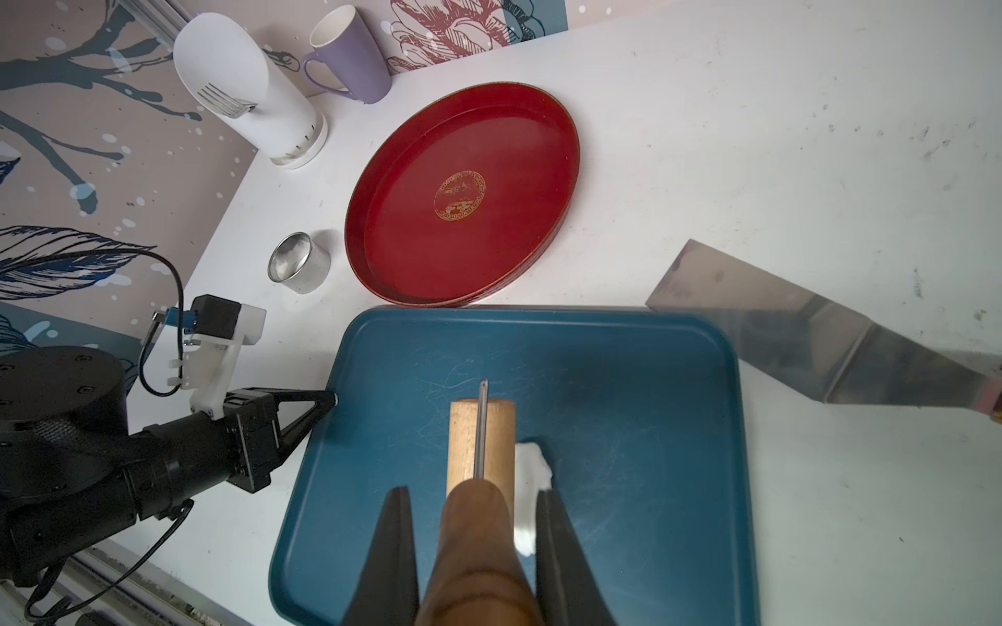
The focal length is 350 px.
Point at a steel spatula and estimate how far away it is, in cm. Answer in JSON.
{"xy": [813, 335], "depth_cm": 25.8}
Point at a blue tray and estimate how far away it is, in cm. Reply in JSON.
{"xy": [650, 433], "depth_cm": 26.7}
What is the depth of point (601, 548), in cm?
24.9
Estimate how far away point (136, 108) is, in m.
0.566
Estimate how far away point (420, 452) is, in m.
0.321
